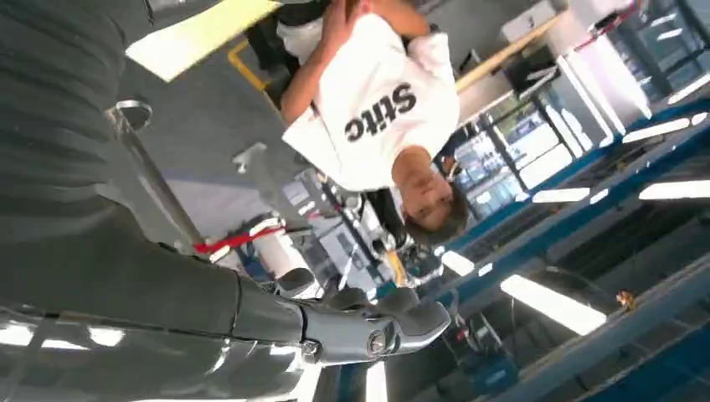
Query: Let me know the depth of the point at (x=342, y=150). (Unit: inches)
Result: approximately 43.1 in
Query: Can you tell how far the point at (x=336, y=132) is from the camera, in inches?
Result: approximately 42.4 in
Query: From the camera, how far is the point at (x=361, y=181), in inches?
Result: approximately 45.0 in
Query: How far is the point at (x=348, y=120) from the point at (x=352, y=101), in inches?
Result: approximately 2.1 in
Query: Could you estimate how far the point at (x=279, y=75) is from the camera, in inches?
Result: approximately 39.4 in
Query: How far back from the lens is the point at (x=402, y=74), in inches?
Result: approximately 40.2 in
